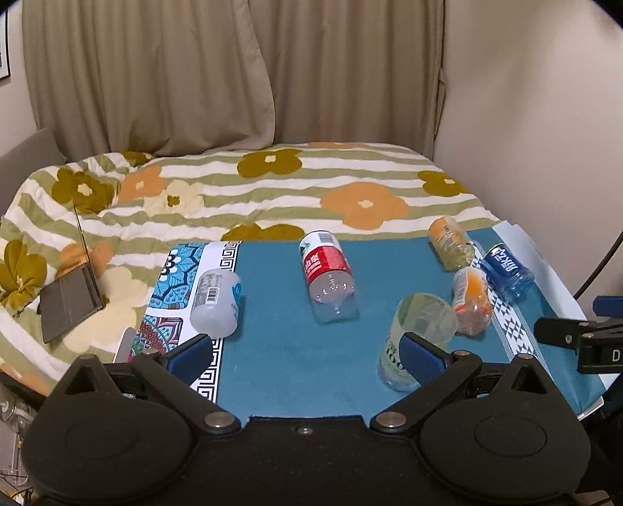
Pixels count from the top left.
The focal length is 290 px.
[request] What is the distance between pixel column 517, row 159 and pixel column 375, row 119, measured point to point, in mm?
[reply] They're about 659 millimetres apart.
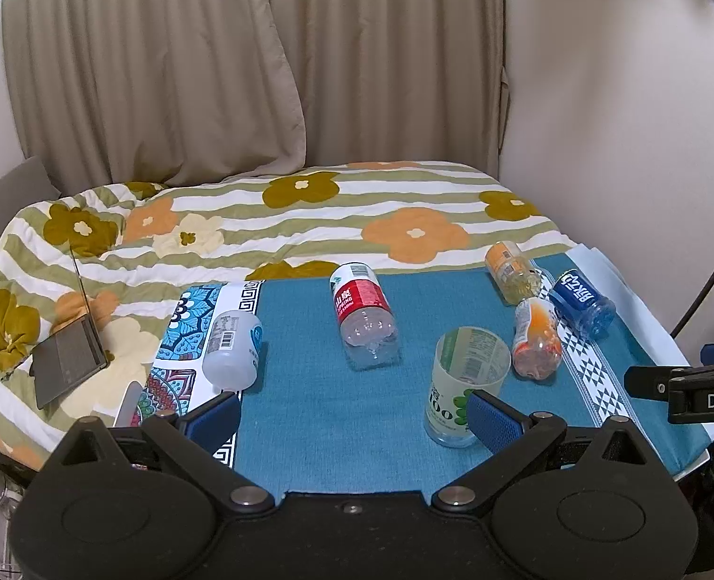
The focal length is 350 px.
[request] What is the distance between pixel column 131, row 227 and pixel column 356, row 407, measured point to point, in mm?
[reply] They're about 1009 millimetres apart.
